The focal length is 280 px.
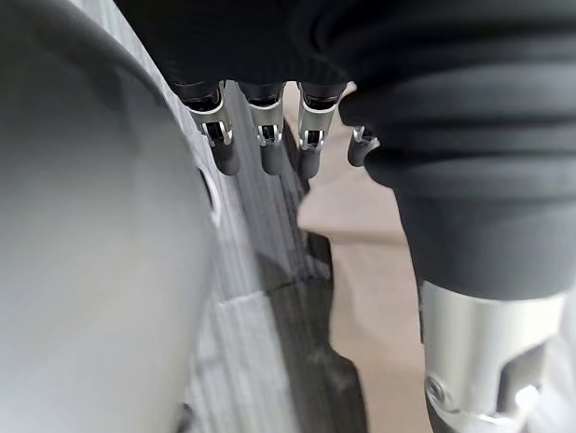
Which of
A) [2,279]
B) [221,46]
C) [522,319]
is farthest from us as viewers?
[2,279]

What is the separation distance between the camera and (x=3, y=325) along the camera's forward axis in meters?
0.103

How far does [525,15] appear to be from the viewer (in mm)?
39

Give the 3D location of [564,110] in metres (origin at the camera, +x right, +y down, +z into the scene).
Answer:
(0.044, -0.017, 0.044)

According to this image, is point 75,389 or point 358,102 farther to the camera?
point 75,389

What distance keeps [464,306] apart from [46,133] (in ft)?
0.554

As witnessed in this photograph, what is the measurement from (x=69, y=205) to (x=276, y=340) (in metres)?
0.556

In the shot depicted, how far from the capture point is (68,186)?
5.15 inches

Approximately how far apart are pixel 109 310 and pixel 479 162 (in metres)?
0.161

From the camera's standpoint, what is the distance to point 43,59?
0.443 ft

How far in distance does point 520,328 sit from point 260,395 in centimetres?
66.8

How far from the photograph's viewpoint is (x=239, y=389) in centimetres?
59.4

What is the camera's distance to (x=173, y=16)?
71 mm

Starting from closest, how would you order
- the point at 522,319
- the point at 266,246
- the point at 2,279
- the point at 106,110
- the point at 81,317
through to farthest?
the point at 522,319
the point at 2,279
the point at 81,317
the point at 106,110
the point at 266,246

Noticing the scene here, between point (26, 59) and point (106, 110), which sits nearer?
point (26, 59)

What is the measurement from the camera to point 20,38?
0.128 meters

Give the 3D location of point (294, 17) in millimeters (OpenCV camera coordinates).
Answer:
(2, -42, 61)

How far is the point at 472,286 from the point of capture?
0.199 ft

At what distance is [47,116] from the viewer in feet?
0.425

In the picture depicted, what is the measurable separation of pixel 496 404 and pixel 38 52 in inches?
8.47

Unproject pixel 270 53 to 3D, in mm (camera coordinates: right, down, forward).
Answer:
(-5, -44, 78)
